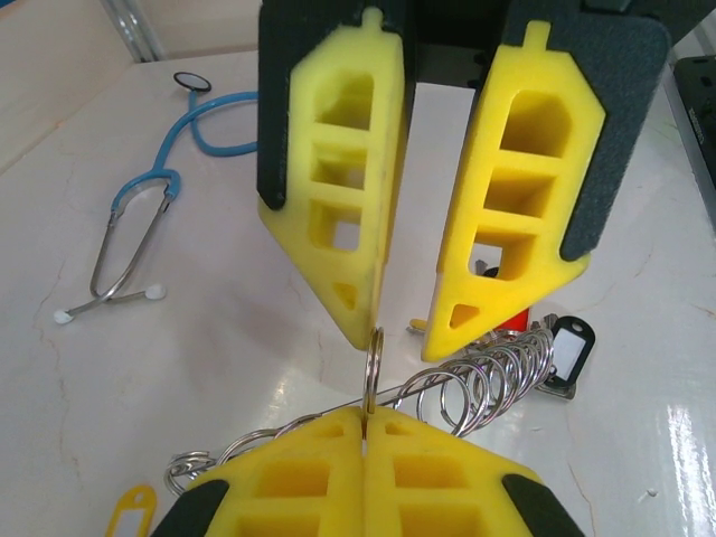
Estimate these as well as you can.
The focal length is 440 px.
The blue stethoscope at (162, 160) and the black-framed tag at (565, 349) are 42.0 cm apart.
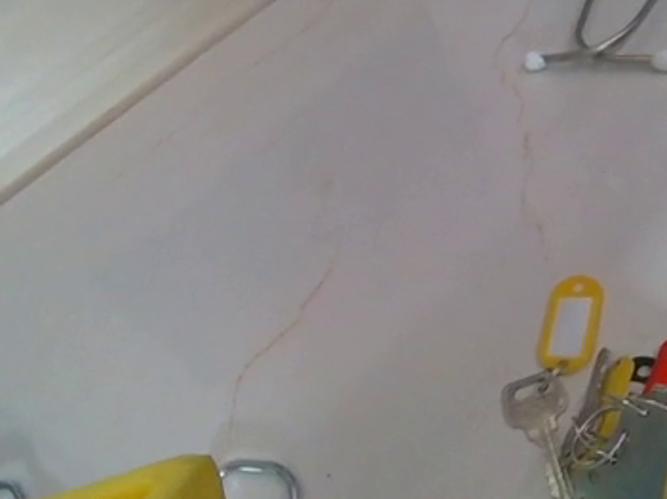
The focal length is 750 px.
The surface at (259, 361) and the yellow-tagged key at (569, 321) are 14.9 cm apart.
